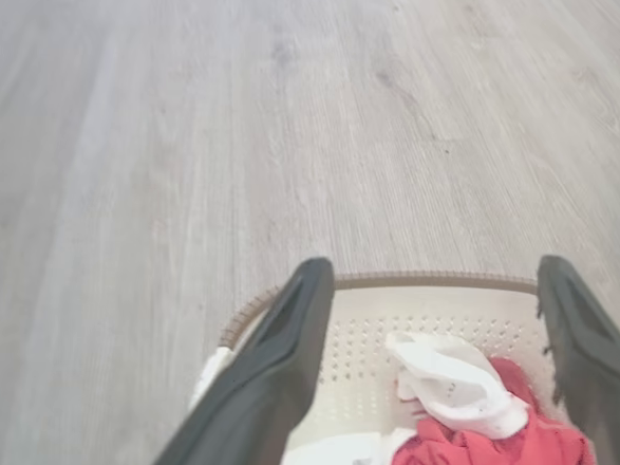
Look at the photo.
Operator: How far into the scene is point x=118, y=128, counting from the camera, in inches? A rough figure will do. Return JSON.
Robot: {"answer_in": 30}
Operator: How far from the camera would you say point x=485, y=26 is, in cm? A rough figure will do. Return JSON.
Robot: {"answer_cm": 101}
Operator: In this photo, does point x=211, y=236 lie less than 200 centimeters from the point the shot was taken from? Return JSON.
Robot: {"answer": true}
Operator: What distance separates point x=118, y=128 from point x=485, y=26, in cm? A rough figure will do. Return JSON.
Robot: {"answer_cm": 71}
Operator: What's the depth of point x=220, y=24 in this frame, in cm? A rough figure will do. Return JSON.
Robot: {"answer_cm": 96}
